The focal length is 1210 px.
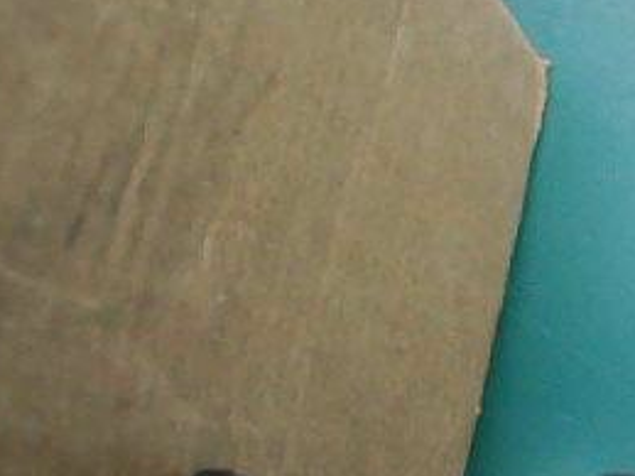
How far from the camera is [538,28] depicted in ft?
0.777

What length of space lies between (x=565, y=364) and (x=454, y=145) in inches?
2.55

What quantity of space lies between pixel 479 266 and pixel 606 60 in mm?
51

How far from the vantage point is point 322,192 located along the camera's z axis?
14.2 centimetres

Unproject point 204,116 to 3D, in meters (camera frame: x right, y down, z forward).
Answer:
(-0.011, -0.011, 0.115)

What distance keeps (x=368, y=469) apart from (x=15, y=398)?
9.0cm

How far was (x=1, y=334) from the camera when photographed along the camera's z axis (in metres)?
0.095

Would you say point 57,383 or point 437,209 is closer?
point 57,383

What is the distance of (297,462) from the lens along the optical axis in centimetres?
15.2

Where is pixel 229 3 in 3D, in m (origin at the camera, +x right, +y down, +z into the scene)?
(-0.008, -0.022, 0.115)

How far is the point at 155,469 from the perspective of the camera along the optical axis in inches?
4.69

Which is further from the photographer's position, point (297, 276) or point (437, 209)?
point (437, 209)

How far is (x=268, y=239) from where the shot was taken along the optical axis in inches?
5.17

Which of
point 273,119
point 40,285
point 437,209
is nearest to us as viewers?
point 40,285

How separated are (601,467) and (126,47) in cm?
15.5

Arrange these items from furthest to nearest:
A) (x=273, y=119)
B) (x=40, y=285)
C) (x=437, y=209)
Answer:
(x=437, y=209), (x=273, y=119), (x=40, y=285)

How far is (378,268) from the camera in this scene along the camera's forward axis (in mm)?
165

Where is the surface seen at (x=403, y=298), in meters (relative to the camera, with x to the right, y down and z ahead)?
(0.013, 0.009, 0.178)

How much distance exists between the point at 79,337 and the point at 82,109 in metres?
0.020

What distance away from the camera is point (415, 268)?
0.181 metres

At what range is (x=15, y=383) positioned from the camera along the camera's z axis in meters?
0.098

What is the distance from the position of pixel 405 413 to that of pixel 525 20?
90mm

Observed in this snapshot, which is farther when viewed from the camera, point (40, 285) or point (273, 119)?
point (273, 119)
